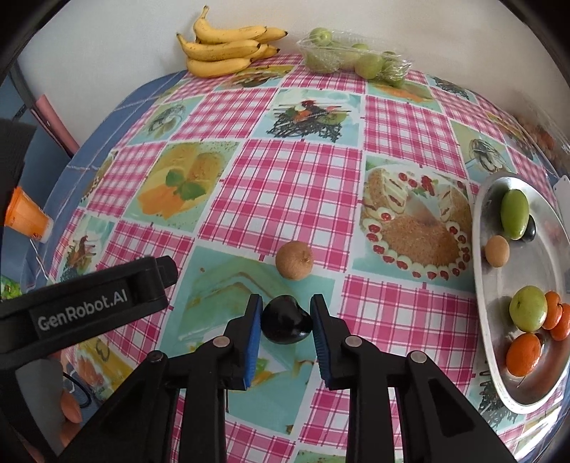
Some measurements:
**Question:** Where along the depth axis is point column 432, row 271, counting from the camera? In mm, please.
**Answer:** Roughly 135 mm.

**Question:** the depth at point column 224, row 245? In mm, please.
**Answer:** Roughly 166 mm.

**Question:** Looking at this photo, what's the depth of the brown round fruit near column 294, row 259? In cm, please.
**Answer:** Roughly 13.1 cm.

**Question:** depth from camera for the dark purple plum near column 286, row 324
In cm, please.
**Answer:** Roughly 10.4 cm.

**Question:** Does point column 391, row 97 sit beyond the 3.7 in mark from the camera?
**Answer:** Yes.

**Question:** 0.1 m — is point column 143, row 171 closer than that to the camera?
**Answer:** No.

